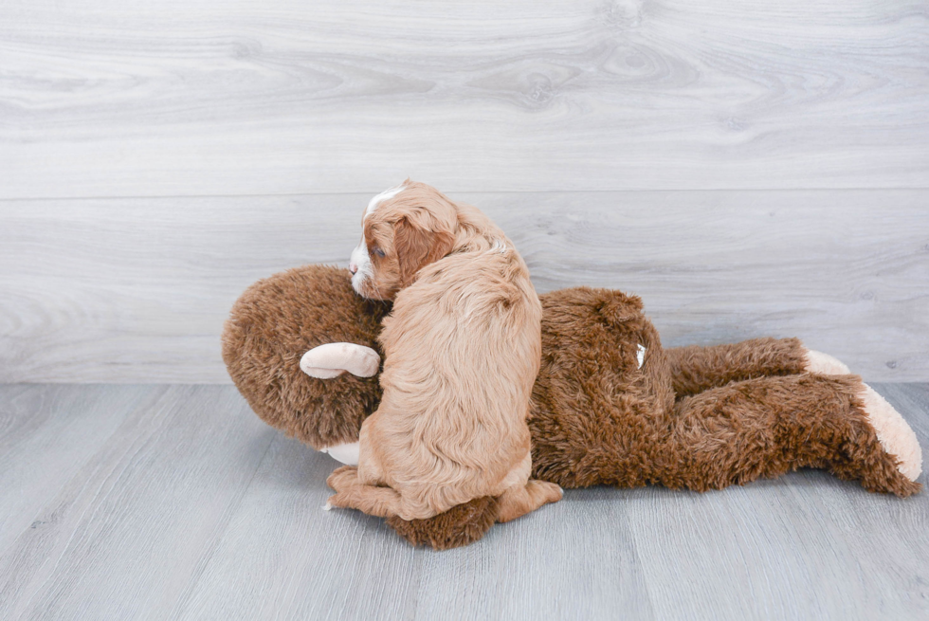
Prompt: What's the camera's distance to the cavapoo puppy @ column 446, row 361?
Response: 26 inches

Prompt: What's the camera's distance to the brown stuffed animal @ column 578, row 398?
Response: 30 inches

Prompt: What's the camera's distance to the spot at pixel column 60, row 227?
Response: 37 inches

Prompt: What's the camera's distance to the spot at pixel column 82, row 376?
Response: 40 inches

